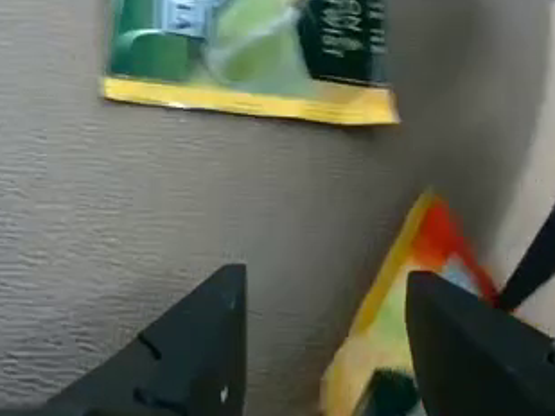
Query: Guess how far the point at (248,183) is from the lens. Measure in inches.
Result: approx. 5.4 inches
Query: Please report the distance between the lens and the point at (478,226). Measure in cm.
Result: approx. 17.3 centimeters
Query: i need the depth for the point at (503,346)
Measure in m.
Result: approx. 0.075 meters
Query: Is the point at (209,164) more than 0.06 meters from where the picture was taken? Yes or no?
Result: yes
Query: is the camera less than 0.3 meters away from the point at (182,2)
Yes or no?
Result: yes
